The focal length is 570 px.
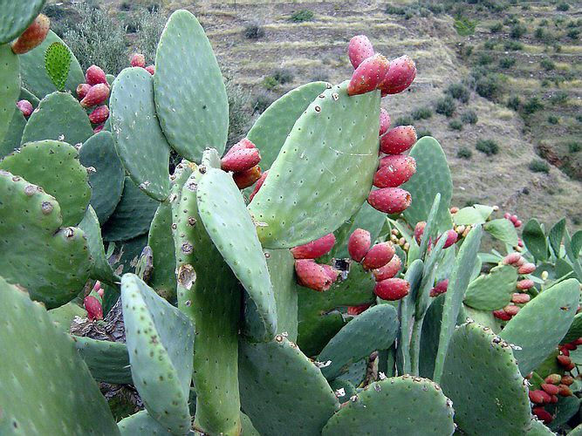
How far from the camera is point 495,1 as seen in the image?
19.5m

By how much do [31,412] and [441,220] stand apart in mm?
1249

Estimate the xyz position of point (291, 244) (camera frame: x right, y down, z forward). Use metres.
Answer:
(0.00, 0.04, 0.87)

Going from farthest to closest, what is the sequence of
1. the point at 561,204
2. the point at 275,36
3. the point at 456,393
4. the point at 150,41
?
the point at 275,36, the point at 561,204, the point at 150,41, the point at 456,393

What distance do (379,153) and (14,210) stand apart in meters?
0.63

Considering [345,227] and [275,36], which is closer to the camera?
[345,227]

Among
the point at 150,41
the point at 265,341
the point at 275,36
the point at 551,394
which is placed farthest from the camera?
the point at 275,36

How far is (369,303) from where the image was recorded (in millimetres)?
1272

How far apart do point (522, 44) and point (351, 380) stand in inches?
713

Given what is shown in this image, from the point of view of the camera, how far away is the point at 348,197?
38.7 inches

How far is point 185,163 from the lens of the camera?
38.2 inches

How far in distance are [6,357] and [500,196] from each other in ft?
34.9

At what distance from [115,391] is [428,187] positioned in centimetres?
105

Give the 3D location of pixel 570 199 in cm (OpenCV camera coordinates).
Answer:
(508, -34, 1031)

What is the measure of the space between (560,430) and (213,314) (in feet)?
5.65

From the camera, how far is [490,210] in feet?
10.5

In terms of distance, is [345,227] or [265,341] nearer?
[265,341]

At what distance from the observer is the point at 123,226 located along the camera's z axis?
1484 mm

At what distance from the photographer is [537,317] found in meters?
1.32

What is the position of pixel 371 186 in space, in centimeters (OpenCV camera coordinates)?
(15, -6, 104)

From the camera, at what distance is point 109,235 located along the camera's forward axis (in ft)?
4.87

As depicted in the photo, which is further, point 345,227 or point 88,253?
point 345,227

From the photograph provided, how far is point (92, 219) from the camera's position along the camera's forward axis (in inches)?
45.8
